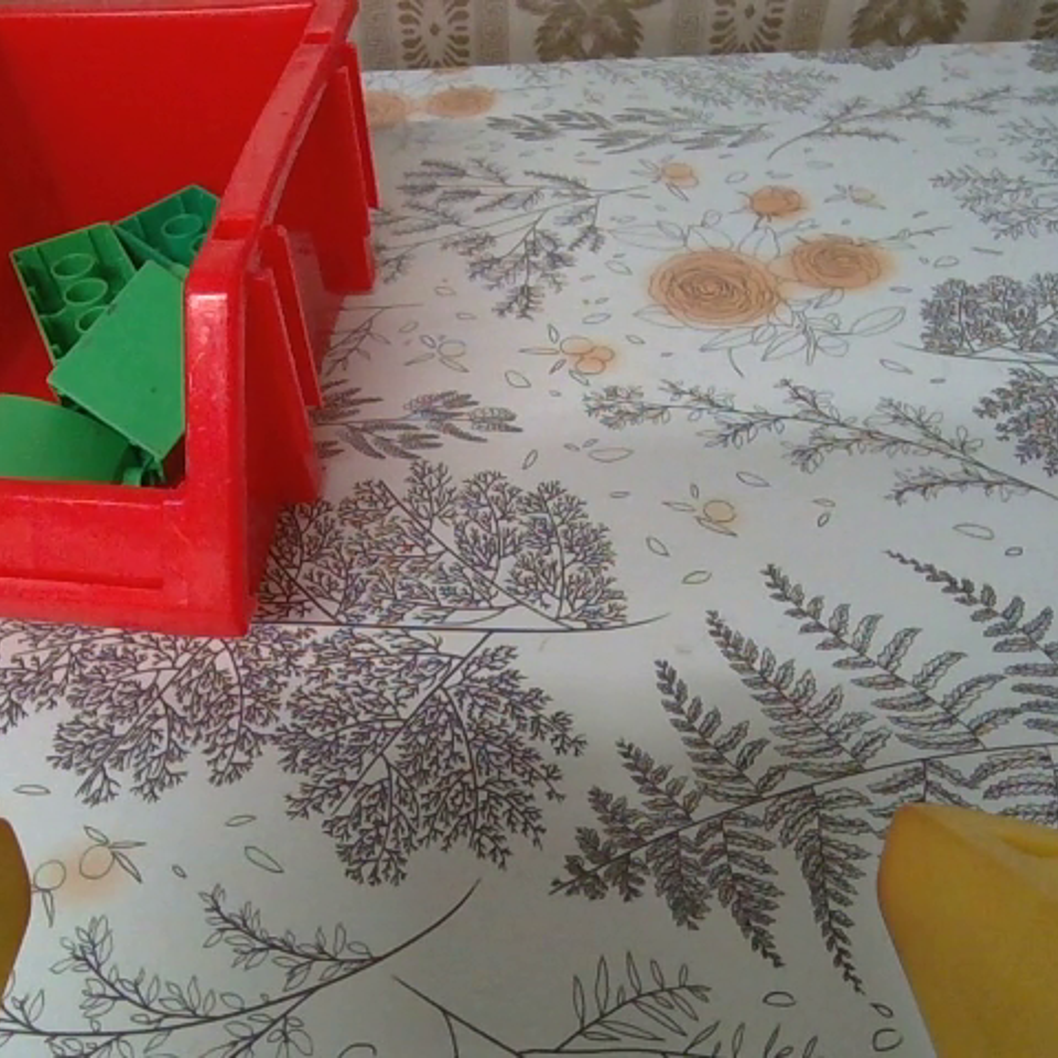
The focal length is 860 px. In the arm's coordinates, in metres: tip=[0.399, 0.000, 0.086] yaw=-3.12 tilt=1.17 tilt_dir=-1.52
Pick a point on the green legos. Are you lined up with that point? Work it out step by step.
Green legos: pixel (109, 355)
Going straight down, the gripper lands at: (481, 1013)
Gap right in the picture ~ -0.078 m
Gap up in the picture ~ 0.126 m
Picture right, in the arm's axes = (cos(yaw), sin(yaw)) = (cos(-3.12), sin(-3.12)) = (-1.000, -0.022)
Picture up, in the arm's axes = (-sin(yaw), cos(yaw)) = (0.022, -1.000)
Move = gap right * picture right + gap up * picture up = -0.078 * (-1.000, -0.022) + 0.126 * (0.022, -1.000) = (0.081, -0.124) m
New position = tip + move = (0.399, 0.000) + (0.081, -0.124) = (0.480, -0.124) m
Length of the move = sqrt(0.081**2 + (-0.124)**2) = 0.148 m
Lined up (within 0.02 m)? 0.148 >= 0.02, so no
